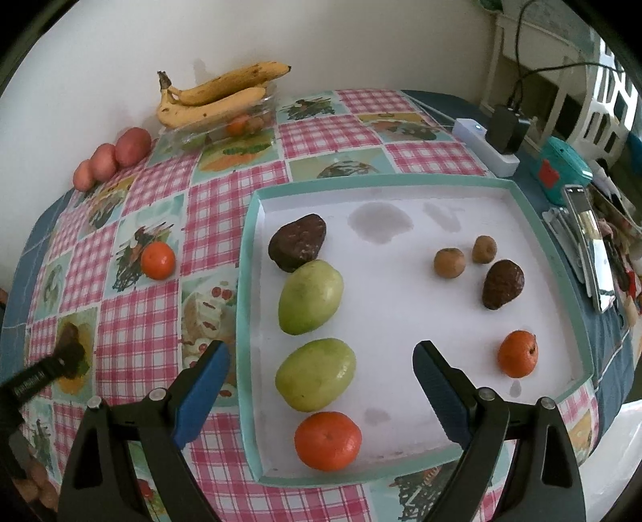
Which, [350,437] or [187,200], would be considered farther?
[187,200]

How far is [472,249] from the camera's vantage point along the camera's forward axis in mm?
199

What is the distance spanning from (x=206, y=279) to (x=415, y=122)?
374 mm

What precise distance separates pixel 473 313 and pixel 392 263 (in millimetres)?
81

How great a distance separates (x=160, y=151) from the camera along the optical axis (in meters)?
0.341

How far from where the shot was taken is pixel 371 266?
0.197 meters

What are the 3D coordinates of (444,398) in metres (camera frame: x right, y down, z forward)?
(0.045, 0.045, 0.074)

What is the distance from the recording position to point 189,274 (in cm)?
20.7

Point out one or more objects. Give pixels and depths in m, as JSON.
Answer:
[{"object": "mandarin", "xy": [157, 260], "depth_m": 0.188}, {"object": "part-filled tray", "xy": [249, 257], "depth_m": 0.186}]

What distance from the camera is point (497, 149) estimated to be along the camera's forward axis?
239mm

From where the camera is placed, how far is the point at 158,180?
281 mm

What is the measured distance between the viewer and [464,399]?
6.3 cm

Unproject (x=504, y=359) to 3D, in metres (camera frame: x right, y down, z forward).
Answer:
(0.136, 0.062, 0.136)

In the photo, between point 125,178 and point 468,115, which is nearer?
point 125,178

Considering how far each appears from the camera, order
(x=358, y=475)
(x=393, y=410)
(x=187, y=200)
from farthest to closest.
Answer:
(x=187, y=200), (x=393, y=410), (x=358, y=475)

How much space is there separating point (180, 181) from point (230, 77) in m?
0.176

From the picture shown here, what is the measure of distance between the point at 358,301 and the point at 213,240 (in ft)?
0.492

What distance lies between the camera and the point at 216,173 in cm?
26.6
